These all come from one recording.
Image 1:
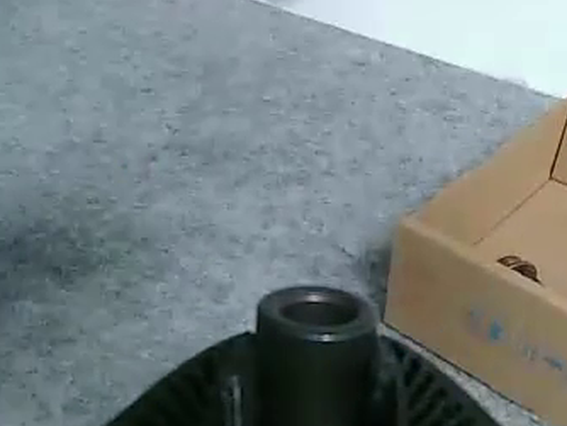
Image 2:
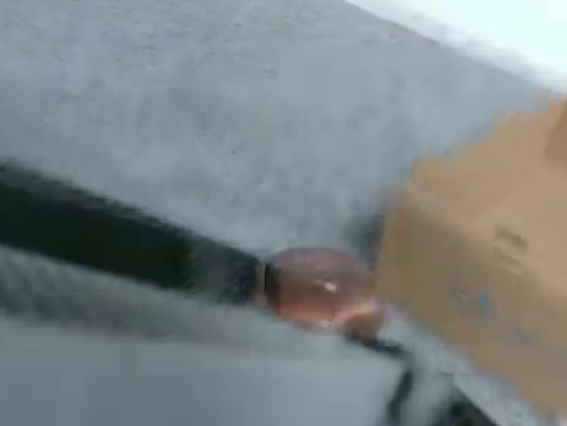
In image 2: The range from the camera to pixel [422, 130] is 40.0 centimetres.
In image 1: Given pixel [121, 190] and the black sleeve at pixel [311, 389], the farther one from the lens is pixel [121, 190].
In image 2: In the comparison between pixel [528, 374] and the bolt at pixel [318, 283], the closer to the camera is the bolt at pixel [318, 283].
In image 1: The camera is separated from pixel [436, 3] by 48.9 centimetres.
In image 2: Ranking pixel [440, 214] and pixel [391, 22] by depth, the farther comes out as pixel [391, 22].
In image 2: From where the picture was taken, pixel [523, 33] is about 46.5 centimetres away.
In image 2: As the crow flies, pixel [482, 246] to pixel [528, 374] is 4.8 centimetres.
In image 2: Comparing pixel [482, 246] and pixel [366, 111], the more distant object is pixel [366, 111].
